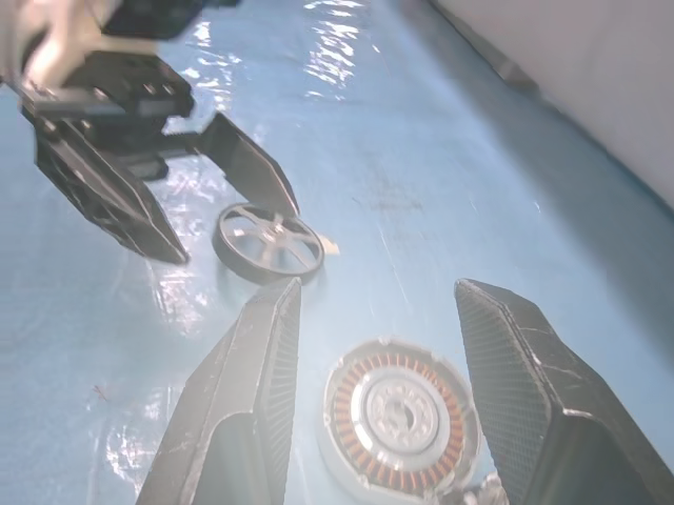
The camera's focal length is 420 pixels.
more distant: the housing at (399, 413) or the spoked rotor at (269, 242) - the spoked rotor
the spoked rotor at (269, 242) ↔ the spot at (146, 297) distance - 9.0 centimetres
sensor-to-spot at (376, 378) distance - 24.0 centimetres
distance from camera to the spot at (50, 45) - 16.5 centimetres
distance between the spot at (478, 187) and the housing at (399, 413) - 32.0 centimetres
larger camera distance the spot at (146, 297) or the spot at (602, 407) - the spot at (146, 297)
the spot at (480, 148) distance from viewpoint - 53.6 centimetres
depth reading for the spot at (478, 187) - 47.2 centimetres
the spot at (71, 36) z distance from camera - 16.6 centimetres
